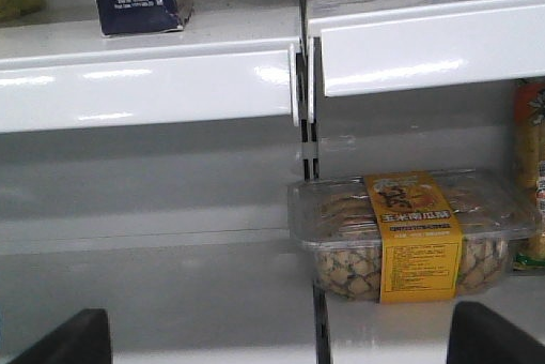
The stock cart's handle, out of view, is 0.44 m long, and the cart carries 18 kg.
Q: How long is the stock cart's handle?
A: 0.44 m
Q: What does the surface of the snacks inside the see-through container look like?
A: Cracked, in tan and brown
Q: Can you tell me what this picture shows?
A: It shows mostly empty white store shelves with a clear plastic container of snacks on the lower right, part of a colorful package beside it, and a dark box on the upper shelf, with black gripper tips at the bottom.
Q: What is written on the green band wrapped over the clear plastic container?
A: The band isn't green; it's yellow-orange, with Chinese characters printed on it.
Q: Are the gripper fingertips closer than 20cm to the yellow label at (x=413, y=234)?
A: no
